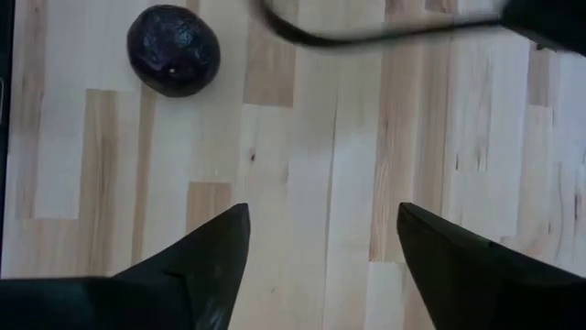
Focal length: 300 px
### How far away along the pointing direction is the dark purple round from the gripper fingertips? [inches] Digits only.
5.2

### What translation, sideways and vertical only, points the jaws at the dark purple round? [inches] Digits only. Positive means right and down.
-3.9, -2.6

